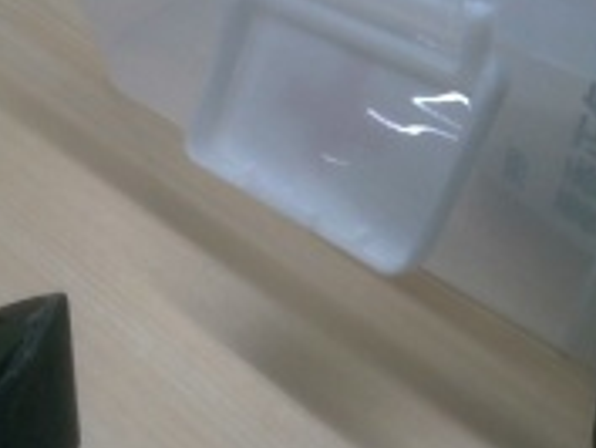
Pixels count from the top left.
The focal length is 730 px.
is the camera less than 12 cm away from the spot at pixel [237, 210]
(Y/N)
N
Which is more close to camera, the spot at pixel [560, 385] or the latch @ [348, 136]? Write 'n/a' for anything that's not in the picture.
the latch @ [348, 136]
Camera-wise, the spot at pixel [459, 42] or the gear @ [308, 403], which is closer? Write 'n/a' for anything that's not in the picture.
n/a
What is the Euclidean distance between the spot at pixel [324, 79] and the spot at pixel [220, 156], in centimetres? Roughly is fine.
4 cm
